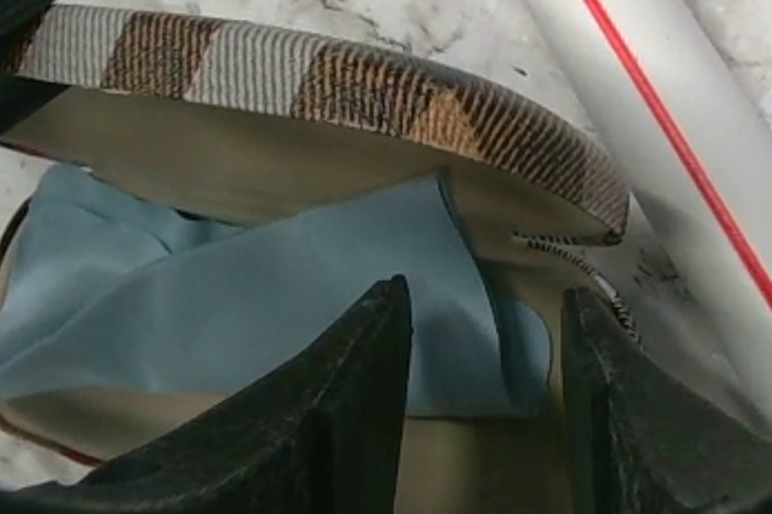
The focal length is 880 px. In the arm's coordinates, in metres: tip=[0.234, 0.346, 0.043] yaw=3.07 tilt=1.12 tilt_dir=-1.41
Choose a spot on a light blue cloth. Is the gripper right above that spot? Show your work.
Light blue cloth: pixel (141, 297)
Spot straight below the gripper: (495, 313)
Error right in the picture ≈ -0.073 m
Error up in the picture ≈ 0.006 m
Picture right, in the arm's axes = (cos(yaw), sin(yaw)) = (cos(3.07), sin(3.07)) = (-0.997, 0.072)
Picture up, in the arm's axes = (-sin(yaw), cos(yaw)) = (-0.072, -0.997)
Move = error right × picture right + error up × picture up = -0.073 × (-0.997, 0.072) + 0.006 × (-0.072, -0.997) = (0.072, -0.011) m
Goal = tip + move = (0.234, 0.346) + (0.072, -0.011) = (0.306, 0.335) m
Distance to move = √(0.072² + (-0.011)²) = 0.073 m
Lined up (within 0.02 m)? 0.073 ≥ 0.02, so no
